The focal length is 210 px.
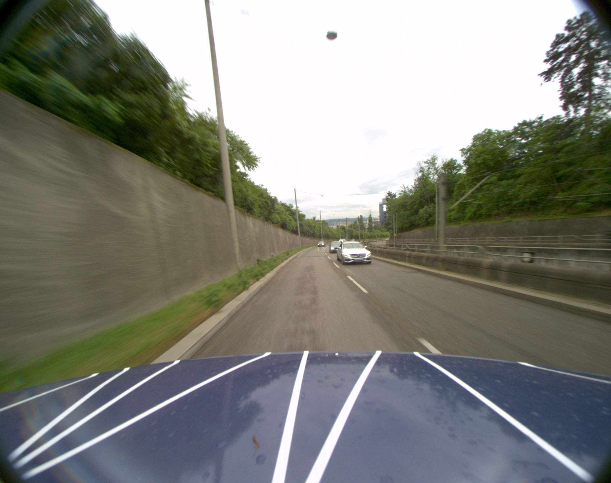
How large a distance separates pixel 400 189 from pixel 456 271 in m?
62.7

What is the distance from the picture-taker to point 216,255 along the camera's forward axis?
766 centimetres

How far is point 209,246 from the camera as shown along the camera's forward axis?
23.7ft

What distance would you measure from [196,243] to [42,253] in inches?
146

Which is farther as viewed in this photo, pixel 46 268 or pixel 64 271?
pixel 64 271

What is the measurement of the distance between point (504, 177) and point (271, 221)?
3468cm

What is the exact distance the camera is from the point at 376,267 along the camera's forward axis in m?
12.4

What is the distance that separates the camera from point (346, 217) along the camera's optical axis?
40488mm

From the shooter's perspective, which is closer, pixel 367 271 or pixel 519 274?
pixel 519 274

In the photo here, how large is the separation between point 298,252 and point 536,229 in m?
25.4

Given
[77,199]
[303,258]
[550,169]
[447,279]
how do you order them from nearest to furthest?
[77,199], [447,279], [303,258], [550,169]

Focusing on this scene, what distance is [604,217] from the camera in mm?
16464

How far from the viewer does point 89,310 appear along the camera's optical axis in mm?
3161

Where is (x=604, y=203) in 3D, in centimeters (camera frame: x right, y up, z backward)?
(2493, 337, -1795)

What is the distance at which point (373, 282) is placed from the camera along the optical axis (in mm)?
8127

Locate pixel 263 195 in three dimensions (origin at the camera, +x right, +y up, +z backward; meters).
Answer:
(-4.51, 5.09, -22.51)

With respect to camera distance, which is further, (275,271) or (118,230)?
(275,271)

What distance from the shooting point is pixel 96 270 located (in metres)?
3.36

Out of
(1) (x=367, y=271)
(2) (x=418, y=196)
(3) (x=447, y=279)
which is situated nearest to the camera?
(3) (x=447, y=279)

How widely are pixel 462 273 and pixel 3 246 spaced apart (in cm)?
1034

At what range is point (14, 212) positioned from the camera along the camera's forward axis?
2525 mm

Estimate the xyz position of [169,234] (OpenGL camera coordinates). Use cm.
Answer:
(-338, 24, -528)

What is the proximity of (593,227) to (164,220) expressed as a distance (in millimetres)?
28945
